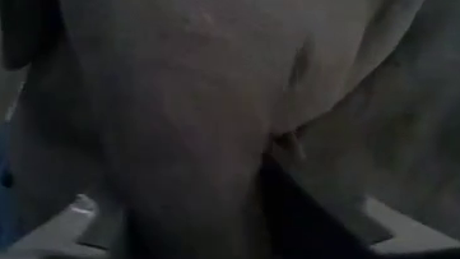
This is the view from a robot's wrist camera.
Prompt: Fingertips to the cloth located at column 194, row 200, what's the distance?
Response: Estimated at 3.0 centimeters.

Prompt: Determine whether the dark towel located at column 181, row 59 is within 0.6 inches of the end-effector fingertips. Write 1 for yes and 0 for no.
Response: 0

